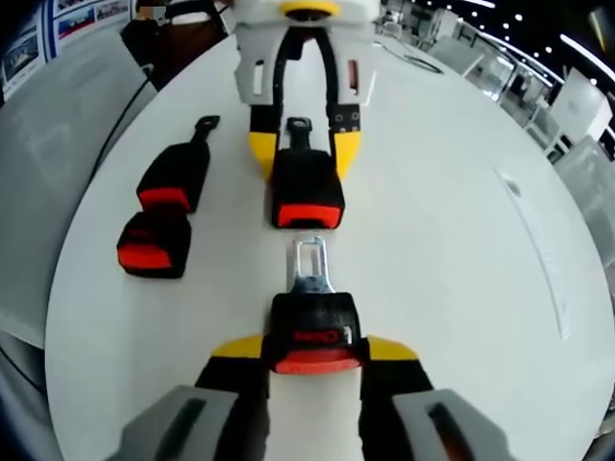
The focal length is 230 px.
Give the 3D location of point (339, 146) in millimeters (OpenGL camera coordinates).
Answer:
(24, 63, -166)

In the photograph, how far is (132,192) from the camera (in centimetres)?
17.7

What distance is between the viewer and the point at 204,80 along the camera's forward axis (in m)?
0.33

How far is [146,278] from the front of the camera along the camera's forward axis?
0.13 meters

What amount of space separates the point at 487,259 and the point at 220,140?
1.004ft

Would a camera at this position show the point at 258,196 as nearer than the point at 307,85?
Yes

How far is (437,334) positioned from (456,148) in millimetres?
287

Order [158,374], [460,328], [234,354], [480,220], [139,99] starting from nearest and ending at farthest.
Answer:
[234,354] → [158,374] → [460,328] → [480,220] → [139,99]

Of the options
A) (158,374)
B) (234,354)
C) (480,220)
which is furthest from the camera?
(480,220)

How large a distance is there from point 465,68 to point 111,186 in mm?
1578

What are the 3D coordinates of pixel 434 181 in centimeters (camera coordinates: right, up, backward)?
(14.2, 5.5, -22.8)

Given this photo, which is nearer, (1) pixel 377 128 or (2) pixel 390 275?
(2) pixel 390 275

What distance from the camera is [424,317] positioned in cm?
14.4

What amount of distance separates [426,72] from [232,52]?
2.061 feet

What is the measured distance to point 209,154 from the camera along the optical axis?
0.19 meters

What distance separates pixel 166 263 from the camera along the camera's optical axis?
12.4 centimetres

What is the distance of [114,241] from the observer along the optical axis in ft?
0.48

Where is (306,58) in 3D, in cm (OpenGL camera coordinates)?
(-0.2, 41.2, -44.2)

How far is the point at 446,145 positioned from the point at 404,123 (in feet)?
0.23

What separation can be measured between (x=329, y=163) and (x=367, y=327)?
12.3 cm

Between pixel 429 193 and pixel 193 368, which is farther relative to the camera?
pixel 429 193

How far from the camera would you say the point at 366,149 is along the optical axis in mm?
241

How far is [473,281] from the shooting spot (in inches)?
6.47
